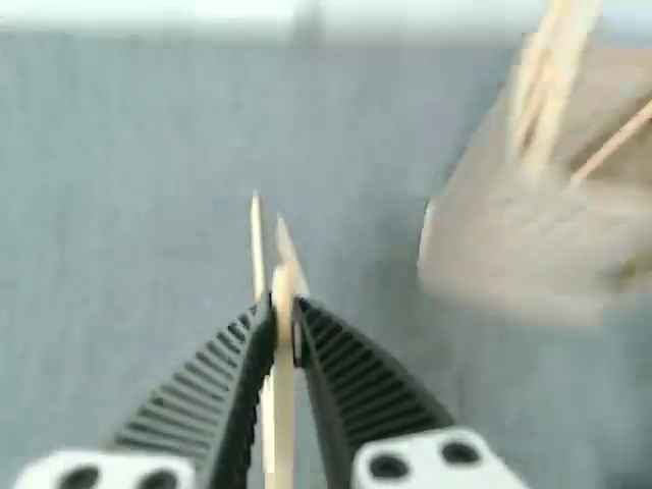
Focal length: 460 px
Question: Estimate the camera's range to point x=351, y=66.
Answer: Roughly 40.1 centimeters from the viewpoint.

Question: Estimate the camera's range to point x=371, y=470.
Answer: Roughly 7.2 centimeters from the viewpoint.

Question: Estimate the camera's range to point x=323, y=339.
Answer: Roughly 10.9 centimeters from the viewpoint.

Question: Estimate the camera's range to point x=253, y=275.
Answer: Roughly 33.4 centimeters from the viewpoint.

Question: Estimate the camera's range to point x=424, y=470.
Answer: Roughly 7.0 centimeters from the viewpoint.

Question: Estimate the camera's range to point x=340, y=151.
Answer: Roughly 37.0 centimeters from the viewpoint.

